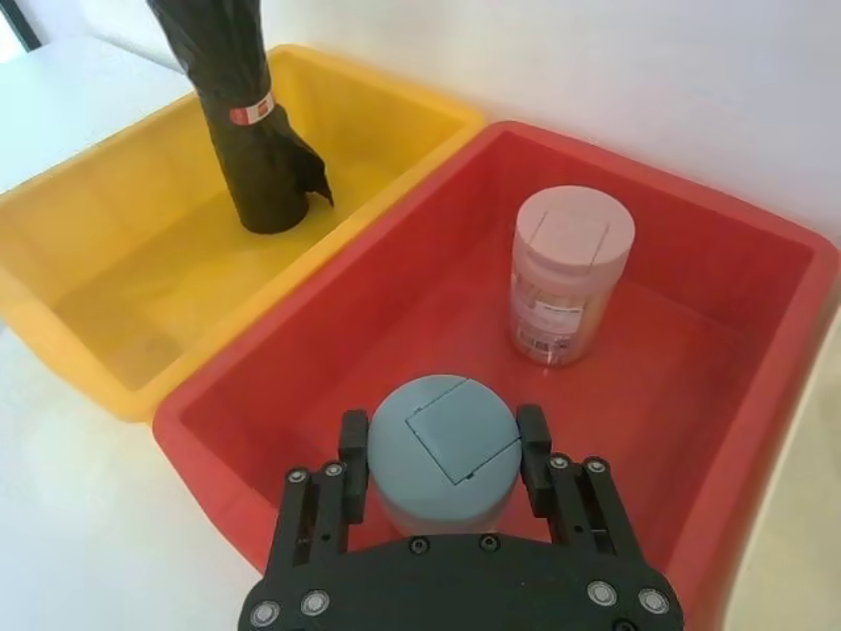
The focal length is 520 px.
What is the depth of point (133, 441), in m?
0.26
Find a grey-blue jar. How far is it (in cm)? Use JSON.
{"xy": [439, 462], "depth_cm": 15.7}
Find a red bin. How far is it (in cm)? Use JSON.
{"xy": [394, 263], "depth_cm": 25.9}
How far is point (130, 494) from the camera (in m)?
0.25
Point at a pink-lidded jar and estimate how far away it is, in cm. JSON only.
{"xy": [568, 268], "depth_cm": 21.0}
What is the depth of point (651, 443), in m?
0.24
